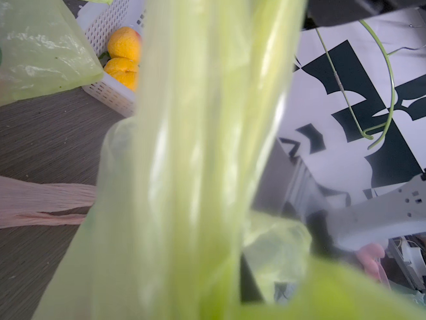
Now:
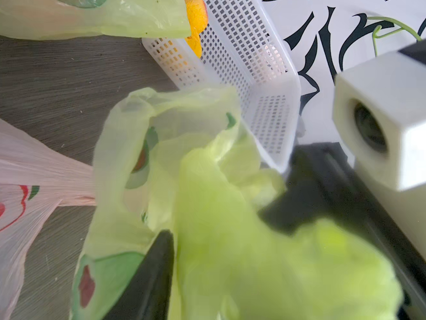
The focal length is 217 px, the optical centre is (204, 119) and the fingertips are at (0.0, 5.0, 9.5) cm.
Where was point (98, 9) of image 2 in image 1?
out of view
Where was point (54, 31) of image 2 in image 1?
out of view
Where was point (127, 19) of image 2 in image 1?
[31, 82]
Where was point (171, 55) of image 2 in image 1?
[110, 94]
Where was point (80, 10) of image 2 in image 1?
out of view
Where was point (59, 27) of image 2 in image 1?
out of view
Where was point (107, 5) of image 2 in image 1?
[0, 76]
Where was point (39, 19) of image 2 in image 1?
out of view
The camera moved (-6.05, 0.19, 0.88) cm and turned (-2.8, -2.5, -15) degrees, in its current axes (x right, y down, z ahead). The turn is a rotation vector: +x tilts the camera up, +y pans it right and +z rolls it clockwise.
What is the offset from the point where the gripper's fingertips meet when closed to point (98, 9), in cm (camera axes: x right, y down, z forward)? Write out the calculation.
Same point in image 1: out of view, so can't triangulate
Depth by eye: about 15.5 cm
Right of the camera: about -7.6 cm
Down from the camera: about -7.3 cm
Offset = (right, down, depth) - fingertips = (-7.6, -7.3, 15.5) - (0.0, 5.0, 9.5) = (-7.6, -12.3, 6.0) cm
Would the fingertips close on that exact spot? no
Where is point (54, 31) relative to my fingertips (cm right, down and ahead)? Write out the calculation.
Same point in image 1: out of view, so can't triangulate
Depth by eye: about 17.0 cm
Right of the camera: about -11.8 cm
Down from the camera: about -6.4 cm
Offset = (right, down, depth) - fingertips = (-11.8, -6.4, 17.0) - (0.0, 5.0, 9.5) = (-11.8, -11.4, 7.5) cm
Would the fingertips close on that exact spot? no
